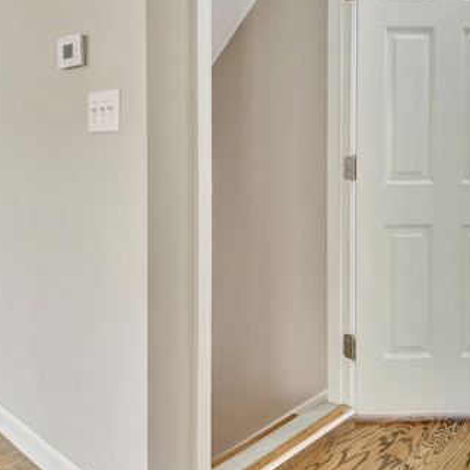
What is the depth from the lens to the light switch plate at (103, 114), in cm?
144.6
